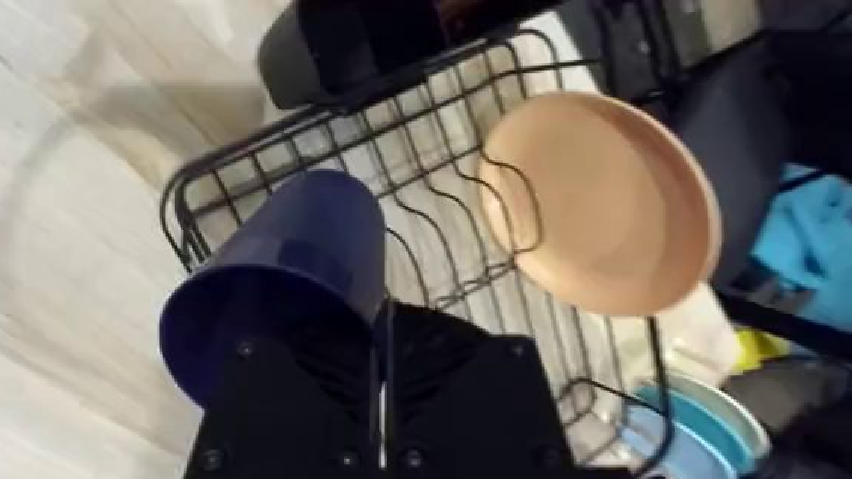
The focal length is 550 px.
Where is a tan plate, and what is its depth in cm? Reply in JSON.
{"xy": [608, 204], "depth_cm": 39.7}
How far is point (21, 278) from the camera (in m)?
0.334
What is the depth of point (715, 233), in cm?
33.6
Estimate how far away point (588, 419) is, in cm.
58.8
